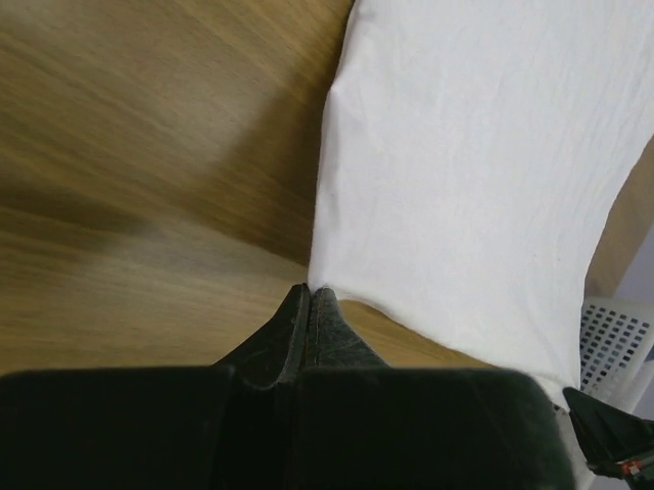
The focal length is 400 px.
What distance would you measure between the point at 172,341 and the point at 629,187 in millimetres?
636

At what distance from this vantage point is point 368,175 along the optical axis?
217 mm

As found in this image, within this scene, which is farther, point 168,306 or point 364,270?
point 364,270

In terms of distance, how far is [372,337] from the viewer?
0.932 ft

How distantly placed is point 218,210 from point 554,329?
439 mm

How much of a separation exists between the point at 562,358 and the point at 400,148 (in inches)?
16.07

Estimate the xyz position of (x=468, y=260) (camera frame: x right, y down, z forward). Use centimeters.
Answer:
(10.6, 0.8, 30.5)

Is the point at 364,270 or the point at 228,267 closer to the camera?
the point at 228,267

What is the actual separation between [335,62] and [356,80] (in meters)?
0.013

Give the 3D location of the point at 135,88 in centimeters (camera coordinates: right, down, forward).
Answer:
(-6.9, -5.8, 14.0)

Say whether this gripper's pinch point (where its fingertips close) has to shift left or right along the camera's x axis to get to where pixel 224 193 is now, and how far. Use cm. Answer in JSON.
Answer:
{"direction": "left", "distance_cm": 4.1}

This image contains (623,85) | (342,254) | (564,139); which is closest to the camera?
(342,254)

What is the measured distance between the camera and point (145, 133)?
0.148 meters

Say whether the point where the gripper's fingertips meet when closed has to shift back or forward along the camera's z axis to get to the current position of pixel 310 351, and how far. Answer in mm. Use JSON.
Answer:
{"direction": "back", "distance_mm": 63}

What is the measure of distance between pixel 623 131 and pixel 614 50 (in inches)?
4.27

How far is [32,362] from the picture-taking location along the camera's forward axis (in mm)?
153

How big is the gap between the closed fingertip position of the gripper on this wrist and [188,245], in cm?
6.5

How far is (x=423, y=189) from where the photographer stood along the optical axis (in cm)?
24.6

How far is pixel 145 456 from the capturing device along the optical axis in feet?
0.097

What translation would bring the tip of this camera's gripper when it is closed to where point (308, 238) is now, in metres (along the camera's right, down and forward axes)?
(-0.006, -0.023, 0.068)

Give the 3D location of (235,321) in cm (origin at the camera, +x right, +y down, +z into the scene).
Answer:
(-4.9, 3.6, 20.6)

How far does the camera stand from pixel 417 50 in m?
0.213

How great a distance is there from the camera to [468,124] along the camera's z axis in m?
0.254

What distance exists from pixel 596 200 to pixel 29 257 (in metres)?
0.505

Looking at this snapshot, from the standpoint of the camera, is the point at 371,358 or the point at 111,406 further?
the point at 371,358

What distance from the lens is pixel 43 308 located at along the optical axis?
0.488 ft

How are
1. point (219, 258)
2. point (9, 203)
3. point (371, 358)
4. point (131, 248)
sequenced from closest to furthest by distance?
point (371, 358) → point (9, 203) → point (131, 248) → point (219, 258)
